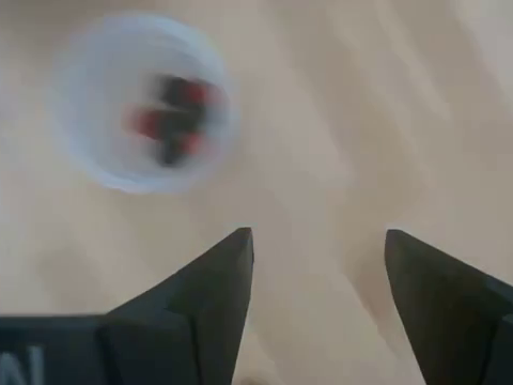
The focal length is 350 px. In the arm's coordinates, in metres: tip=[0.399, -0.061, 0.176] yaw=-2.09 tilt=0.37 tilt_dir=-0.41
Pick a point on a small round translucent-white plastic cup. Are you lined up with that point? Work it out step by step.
Small round translucent-white plastic cup: pixel (136, 46)
Where the gripper would land: (313, 215)
Error right in the image ≈ -0.118 m
Error up in the image ≈ 0.116 m
Image right, in the arm's axes = (cos(yaw), sin(yaw)) = (cos(-2.09), sin(-2.09)) = (-0.496, -0.868)
Image up, in the arm's axes = (-sin(yaw), cos(yaw)) = (0.868, -0.496)
Move = error right · image right + error up · image up = -0.118 · (-0.496, -0.868) + 0.116 · (0.868, -0.496) = (0.159, 0.045) m
New position = tip + move = (0.399, -0.061) + (0.159, 0.045) = (0.558, -0.016) m
Length of the move = √(0.159² + 0.045²) = 0.165 m
Lined up (within 0.02 m)? 0.165 ≥ 0.02, so no
